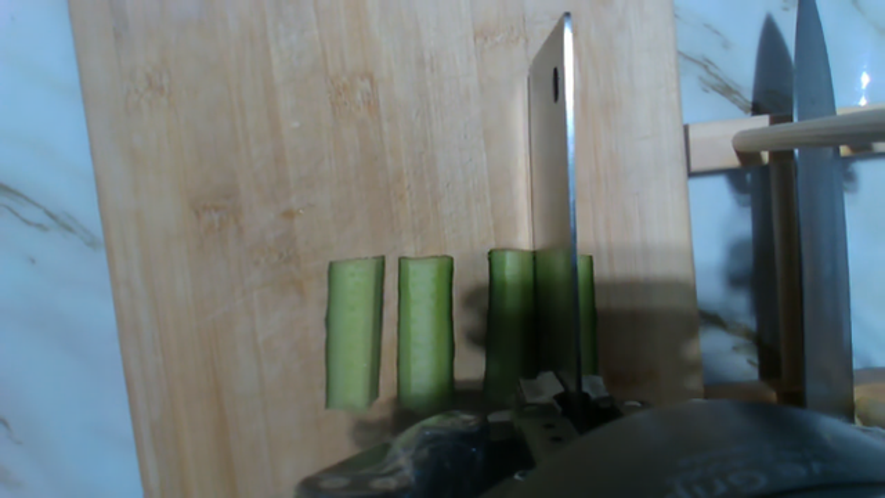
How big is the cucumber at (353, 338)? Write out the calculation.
True size ≈ 6.0 cm
Endpoints: (351, 410), (356, 259)
Size in pixels = √((356 − 351)² + (410 − 259)²) = 151 px
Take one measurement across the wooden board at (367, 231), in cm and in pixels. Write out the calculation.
True size ≈ 23.2 cm
Endpoints: (108, 253), (686, 205)
Size in pixels = √((686 − 108)² + (253 − 205)²) = 580 px
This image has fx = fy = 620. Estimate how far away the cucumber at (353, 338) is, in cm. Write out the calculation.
Depth = focal length × true size ÷ size in pixels = 620 × 6.0 ÷ 151 = 24.6 cm
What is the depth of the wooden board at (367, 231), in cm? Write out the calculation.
Depth = focal length × true size ÷ size in pixels = 620 × 23.2 ÷ 580 = 24.8 cm
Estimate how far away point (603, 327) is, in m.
0.25
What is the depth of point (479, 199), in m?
0.25
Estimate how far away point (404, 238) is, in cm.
25.2
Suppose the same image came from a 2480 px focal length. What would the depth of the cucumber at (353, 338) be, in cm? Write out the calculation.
Depth = focal length × true size ÷ size in pixels = 2480 × 6.0 ÷ 151 = 98.5 cm
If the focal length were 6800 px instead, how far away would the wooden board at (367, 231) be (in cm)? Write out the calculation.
Depth = focal length × true size ÷ size in pixels = 6800 × 23.2 ÷ 580 = 272.0 cm
